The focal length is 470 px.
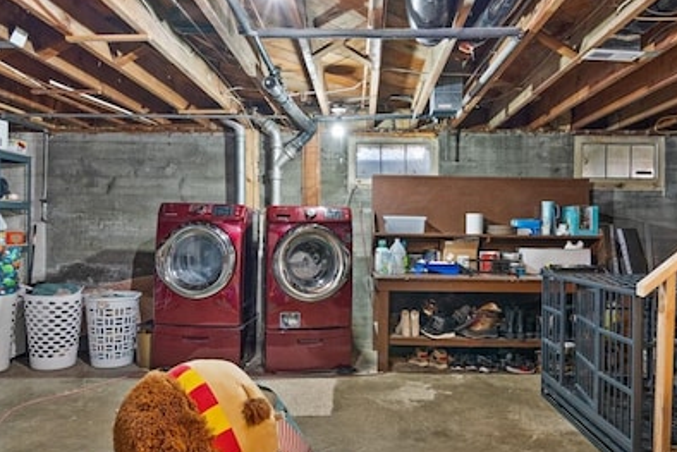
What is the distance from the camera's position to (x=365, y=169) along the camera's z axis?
4991 mm

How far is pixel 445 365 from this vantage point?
409 centimetres

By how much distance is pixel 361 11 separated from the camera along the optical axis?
270 centimetres

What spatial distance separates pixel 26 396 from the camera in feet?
11.2

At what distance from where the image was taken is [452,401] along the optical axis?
3295 millimetres

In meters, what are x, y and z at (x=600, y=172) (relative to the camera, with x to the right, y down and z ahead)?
(2.74, -0.55, 4.76)

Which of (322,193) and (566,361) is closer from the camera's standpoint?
(566,361)

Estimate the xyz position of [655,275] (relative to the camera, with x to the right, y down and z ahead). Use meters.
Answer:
(1.53, 0.24, 2.18)

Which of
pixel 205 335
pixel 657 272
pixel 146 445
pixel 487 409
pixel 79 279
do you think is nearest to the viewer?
pixel 146 445

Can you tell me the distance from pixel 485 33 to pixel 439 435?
7.49 ft

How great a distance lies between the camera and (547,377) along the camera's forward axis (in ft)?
11.0

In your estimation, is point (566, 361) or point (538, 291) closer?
point (566, 361)

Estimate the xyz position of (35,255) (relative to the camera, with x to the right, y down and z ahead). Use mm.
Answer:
(-3057, 303, 4832)

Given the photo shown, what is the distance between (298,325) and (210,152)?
7.14 feet

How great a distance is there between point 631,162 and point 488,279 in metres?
2.21

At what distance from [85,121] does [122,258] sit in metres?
1.42

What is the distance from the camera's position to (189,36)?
316 cm

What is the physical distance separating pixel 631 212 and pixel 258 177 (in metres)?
3.93

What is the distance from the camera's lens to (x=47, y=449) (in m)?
2.60

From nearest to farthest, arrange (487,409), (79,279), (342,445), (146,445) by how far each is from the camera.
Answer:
(146,445), (342,445), (487,409), (79,279)

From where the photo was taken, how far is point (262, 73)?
3.54m

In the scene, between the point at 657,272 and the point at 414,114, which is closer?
the point at 657,272

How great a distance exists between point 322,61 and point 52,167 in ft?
10.8
